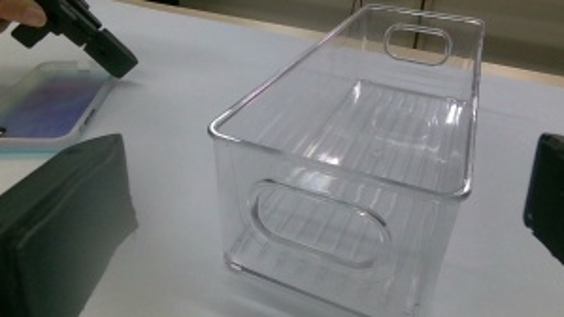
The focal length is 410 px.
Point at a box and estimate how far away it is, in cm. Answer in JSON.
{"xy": [344, 142], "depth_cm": 29.4}
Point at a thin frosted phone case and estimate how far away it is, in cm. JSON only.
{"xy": [33, 121], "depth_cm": 30.1}
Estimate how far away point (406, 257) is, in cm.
14.6
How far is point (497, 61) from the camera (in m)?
1.456
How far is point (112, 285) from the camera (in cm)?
18.5
